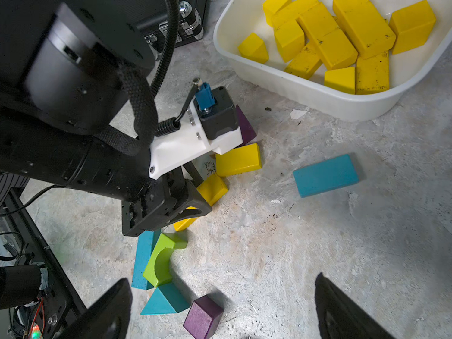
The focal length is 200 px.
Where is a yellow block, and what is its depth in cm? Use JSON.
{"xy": [412, 20], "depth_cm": 21.2}
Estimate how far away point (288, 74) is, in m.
0.216
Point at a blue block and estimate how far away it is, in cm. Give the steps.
Location: (332, 174)
Endpoints: (321, 162), (330, 190)
Size in the image = sqrt((330 - 321)^2 + (190 - 162)^2) = 29 px
True size: about 3.1 cm
Distance = focal length * true size / size in the image = 200 * 3.1 / 29 = 21.4 cm
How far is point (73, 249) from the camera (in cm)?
38.3
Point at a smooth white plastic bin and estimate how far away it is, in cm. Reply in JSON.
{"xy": [241, 19], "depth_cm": 30.4}
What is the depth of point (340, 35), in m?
0.241
